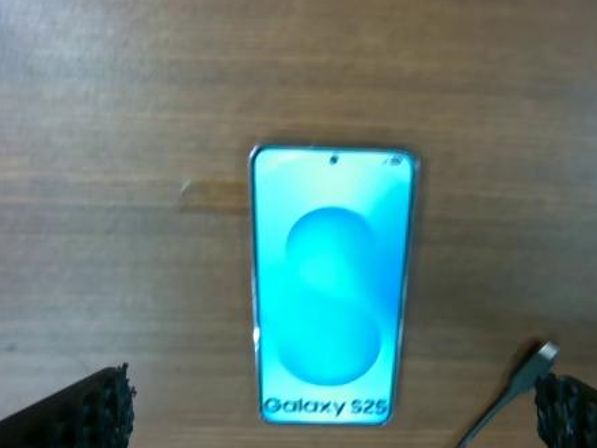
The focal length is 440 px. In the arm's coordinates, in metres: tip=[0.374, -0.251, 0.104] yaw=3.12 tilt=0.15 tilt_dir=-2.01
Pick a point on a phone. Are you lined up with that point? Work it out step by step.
Phone: pixel (333, 194)
Going straight down, the gripper lands at: (327, 238)
Gap right in the picture ~ 0.002 m
Gap up in the picture ~ 0.020 m
Picture right, in the arm's axes = (cos(yaw), sin(yaw)) = (cos(3.12), sin(3.12)) = (-1.000, 0.022)
Picture up, in the arm's axes = (-sin(yaw), cos(yaw)) = (-0.022, -1.000)
Move = gap right * picture right + gap up * picture up = 0.002 * (-1.000, 0.022) + 0.020 * (-0.022, -1.000) = (-0.002, -0.020) m
Target = tip + move = (0.374, -0.251) + (-0.002, -0.020) = (0.372, -0.271) m
Distance to move = sqrt((-0.002)**2 + (-0.020)**2) = 0.02010 m
Lined up (within 0.02 m)? 0.02010 >= 0.02, so no
